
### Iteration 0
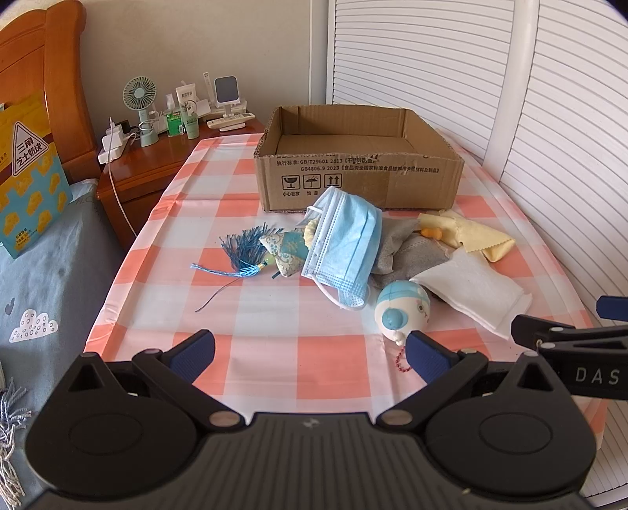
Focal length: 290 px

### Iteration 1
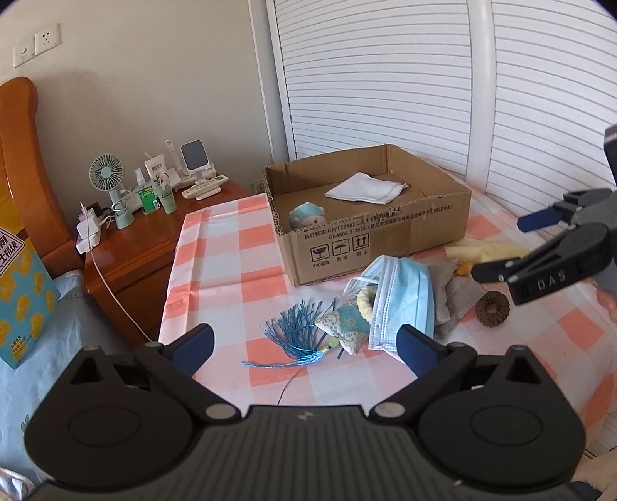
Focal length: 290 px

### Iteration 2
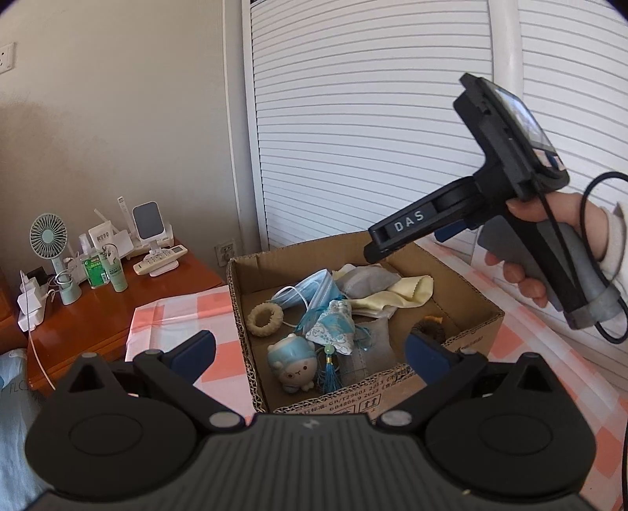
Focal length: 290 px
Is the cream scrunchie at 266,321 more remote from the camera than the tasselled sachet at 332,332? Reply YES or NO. YES.
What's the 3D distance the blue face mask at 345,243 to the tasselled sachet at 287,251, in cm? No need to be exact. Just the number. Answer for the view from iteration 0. 5
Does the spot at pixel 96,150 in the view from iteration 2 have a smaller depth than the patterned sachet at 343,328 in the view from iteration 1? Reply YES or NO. NO.
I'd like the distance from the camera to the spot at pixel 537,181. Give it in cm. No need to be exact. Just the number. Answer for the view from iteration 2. 10
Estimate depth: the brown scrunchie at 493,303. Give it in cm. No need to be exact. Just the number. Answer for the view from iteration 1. 27
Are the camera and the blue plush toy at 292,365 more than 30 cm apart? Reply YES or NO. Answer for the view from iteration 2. NO.
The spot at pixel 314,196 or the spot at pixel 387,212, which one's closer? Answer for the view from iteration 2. spot at pixel 387,212
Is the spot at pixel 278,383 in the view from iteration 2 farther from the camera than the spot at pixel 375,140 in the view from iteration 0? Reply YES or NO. NO.
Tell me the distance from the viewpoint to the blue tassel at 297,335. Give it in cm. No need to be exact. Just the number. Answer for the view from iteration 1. 28
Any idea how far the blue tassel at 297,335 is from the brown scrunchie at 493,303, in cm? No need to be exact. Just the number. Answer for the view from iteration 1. 22
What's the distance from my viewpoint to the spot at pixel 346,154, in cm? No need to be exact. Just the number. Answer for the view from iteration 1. 51
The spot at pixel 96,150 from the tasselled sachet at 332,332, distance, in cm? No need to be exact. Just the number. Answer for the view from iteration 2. 79
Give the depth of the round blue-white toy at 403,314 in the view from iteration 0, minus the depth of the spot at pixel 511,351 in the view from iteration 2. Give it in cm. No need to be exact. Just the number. -9
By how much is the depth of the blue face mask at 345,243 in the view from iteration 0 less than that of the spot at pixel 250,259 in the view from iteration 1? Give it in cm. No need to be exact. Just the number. 13
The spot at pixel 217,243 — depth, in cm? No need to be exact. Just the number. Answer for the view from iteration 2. 100
